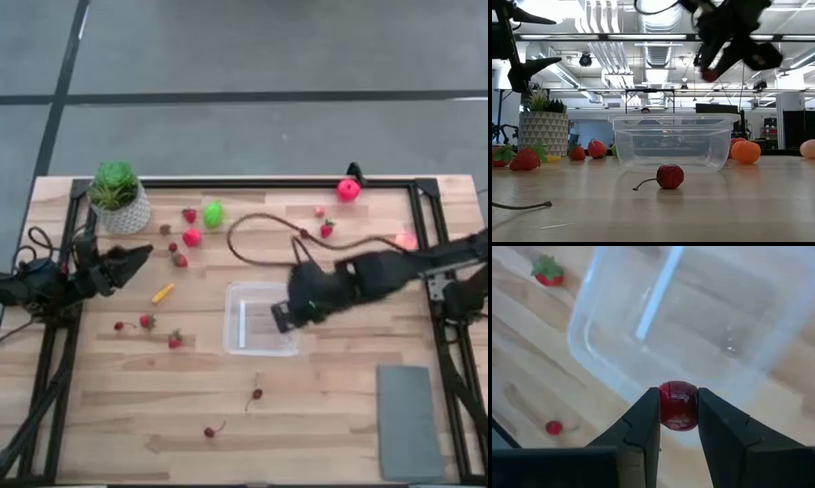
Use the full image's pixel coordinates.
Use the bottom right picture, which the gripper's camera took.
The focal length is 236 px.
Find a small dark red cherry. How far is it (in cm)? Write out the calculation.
Position in the image: (678, 405)
Edge pixels: (677, 381), (677, 430)
Span in the image = 430 - 381 = 49 px
Actual span ≈ 2.2 cm
Depth = focal length × actual span / span in the image = 236 × 2.2 / 49 = 10.6 cm
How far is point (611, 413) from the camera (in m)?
0.305
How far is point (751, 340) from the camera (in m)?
0.218
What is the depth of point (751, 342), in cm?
21.8
